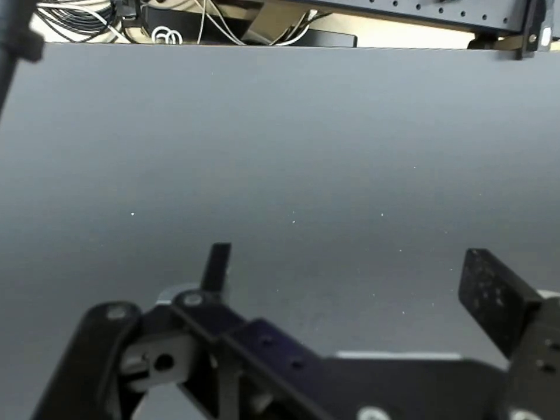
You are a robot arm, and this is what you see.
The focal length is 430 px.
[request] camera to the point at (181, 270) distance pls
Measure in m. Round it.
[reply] Somewhere near 0.54m.
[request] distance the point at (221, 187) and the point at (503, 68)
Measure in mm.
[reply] The distance is about 397mm.
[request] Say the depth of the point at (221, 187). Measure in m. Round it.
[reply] Close to 0.53m.
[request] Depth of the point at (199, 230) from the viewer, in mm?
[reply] 536mm.
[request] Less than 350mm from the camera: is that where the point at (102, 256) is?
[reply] No
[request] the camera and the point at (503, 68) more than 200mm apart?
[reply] Yes
